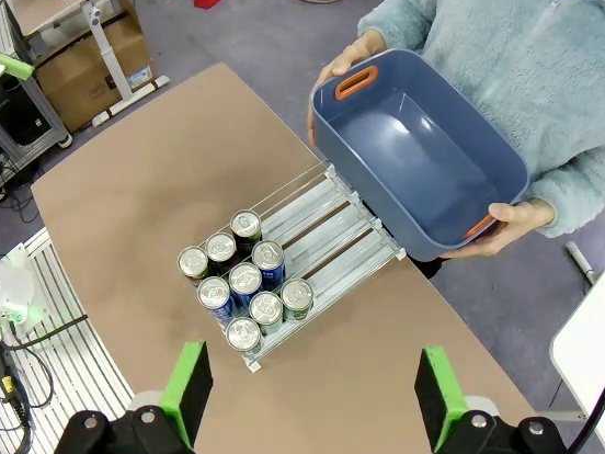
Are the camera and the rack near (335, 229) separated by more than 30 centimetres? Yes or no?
yes
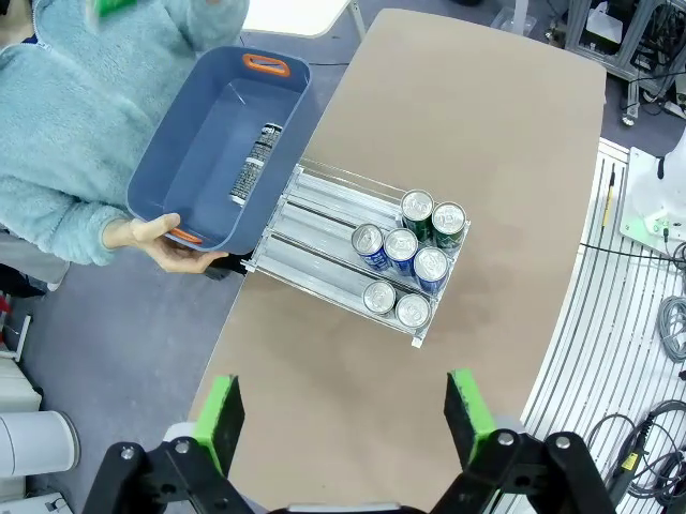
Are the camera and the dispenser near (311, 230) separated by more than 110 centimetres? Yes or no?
no
